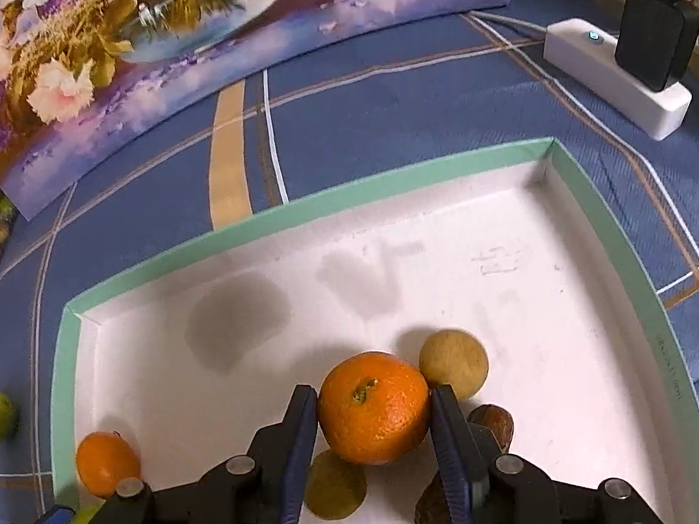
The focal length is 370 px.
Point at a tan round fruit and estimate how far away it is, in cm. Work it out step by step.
Pixel: (453, 366)
Opposite edges: (421, 348), (487, 376)
Apparent size = √((487 - 421)² + (376 - 348)²) = 72 px
Actual size ≈ 2.6 cm
Distance from the camera = focal length × actual size / apparent size = 370 × 2.6 / 72 = 13.4 cm
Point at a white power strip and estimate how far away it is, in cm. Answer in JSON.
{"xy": [614, 78], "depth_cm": 17.3}
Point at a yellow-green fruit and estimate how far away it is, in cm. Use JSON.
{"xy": [335, 490], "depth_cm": 11.7}
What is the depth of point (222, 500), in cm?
6.4
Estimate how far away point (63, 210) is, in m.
0.272
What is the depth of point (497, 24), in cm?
24.9
